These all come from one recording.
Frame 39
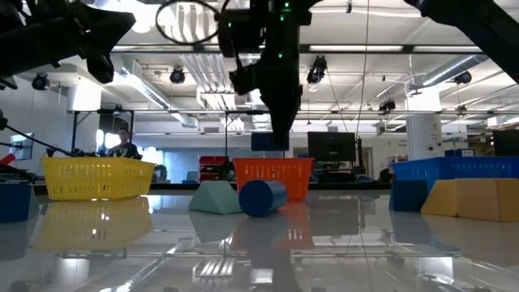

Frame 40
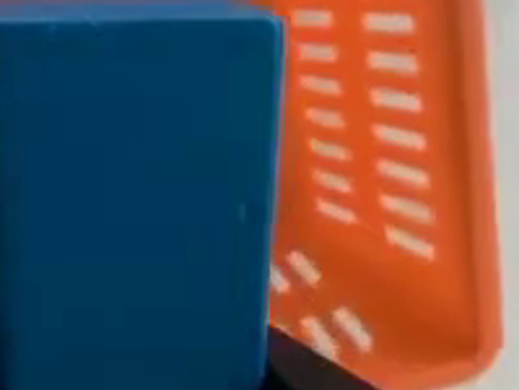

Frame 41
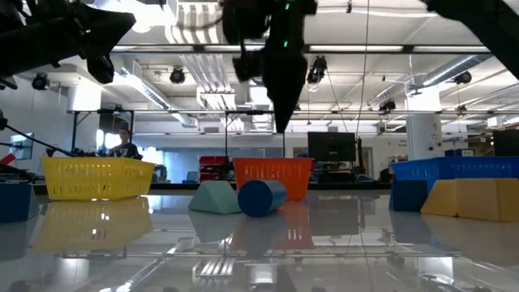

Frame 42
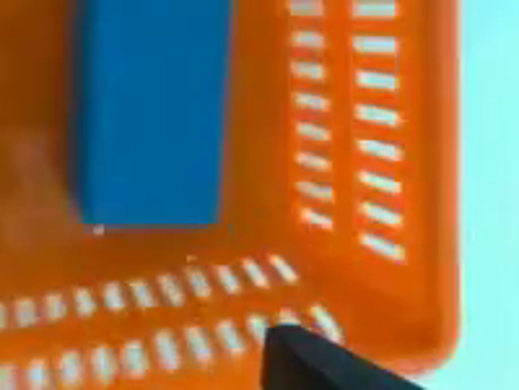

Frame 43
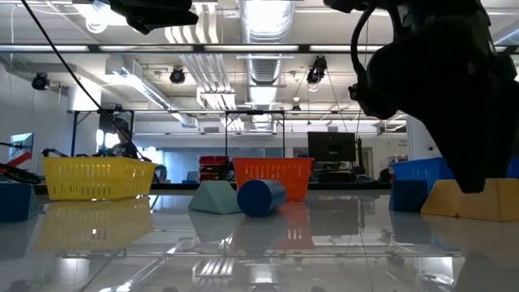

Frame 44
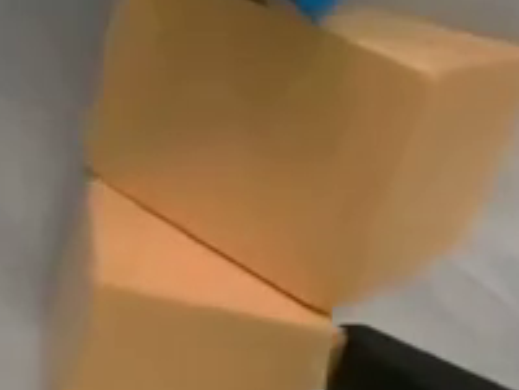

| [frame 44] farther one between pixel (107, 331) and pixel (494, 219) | pixel (494, 219) |
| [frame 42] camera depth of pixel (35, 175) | 20.0 cm |
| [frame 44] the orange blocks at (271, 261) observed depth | 11.1 cm |
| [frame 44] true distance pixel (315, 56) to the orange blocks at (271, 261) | 2.6 cm |
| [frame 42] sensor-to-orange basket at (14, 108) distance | 19.5 cm |
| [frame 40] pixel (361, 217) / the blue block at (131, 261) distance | 10.4 cm |
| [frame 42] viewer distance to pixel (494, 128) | 24.3 cm |
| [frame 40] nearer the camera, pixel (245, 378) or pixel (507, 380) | pixel (245, 378) |
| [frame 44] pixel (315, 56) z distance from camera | 10.3 cm |
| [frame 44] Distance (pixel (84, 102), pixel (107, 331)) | 3.5 cm |
